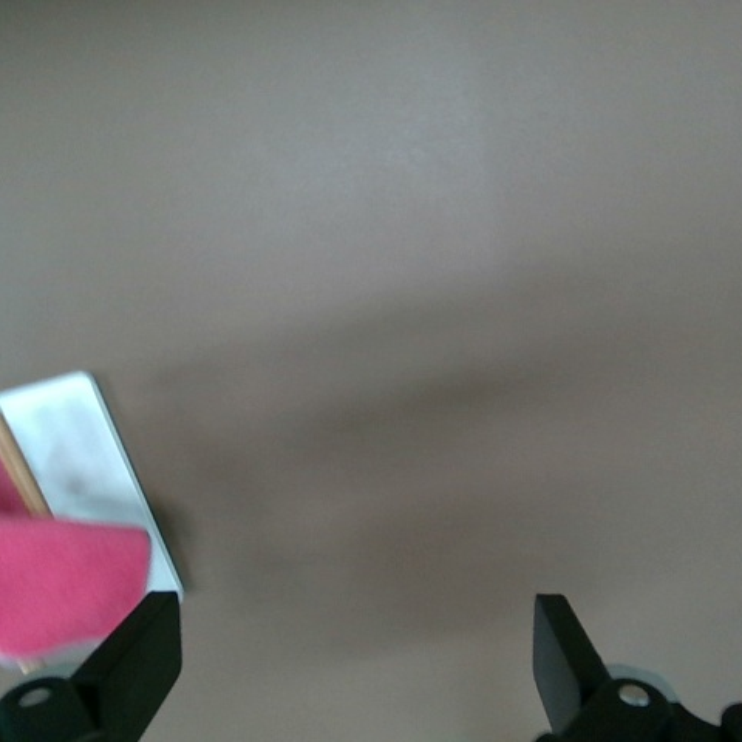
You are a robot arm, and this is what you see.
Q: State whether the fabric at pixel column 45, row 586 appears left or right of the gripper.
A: left
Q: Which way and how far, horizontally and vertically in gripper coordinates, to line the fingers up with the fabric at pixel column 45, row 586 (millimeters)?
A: 260 to the left / 122 down
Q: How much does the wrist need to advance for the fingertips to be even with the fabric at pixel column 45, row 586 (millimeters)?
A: 279
